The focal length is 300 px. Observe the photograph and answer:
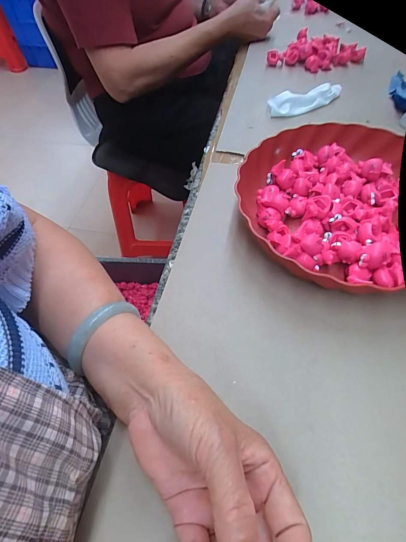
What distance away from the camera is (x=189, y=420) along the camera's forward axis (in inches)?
6.79

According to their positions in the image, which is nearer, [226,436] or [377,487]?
[226,436]

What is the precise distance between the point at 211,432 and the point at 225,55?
1083 millimetres

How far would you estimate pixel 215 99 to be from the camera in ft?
2.549

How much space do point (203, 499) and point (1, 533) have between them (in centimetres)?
10.5

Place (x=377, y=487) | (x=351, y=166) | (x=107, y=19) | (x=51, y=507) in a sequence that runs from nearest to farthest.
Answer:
1. (x=51, y=507)
2. (x=377, y=487)
3. (x=351, y=166)
4. (x=107, y=19)

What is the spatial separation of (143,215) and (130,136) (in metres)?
0.696

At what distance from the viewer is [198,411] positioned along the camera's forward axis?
0.176 meters

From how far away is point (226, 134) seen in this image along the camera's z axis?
49.1 cm

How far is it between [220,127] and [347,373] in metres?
0.414

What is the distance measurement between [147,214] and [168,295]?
4.099ft

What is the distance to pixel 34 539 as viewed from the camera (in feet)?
0.455

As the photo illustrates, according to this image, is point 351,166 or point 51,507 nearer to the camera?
point 51,507

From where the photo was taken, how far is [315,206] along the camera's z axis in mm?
335

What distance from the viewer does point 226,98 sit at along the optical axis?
554 millimetres

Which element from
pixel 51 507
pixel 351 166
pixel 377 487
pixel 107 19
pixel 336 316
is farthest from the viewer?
pixel 107 19

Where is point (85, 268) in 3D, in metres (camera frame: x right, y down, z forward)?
(-0.102, -0.002, 0.266)

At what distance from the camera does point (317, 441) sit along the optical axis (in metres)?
0.232

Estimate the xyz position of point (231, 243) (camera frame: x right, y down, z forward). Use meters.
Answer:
(0.033, -0.032, 0.353)

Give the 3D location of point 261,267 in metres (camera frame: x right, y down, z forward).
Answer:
(0.063, -0.004, 0.327)

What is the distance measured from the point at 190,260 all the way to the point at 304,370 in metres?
0.162

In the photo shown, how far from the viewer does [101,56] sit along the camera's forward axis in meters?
0.570
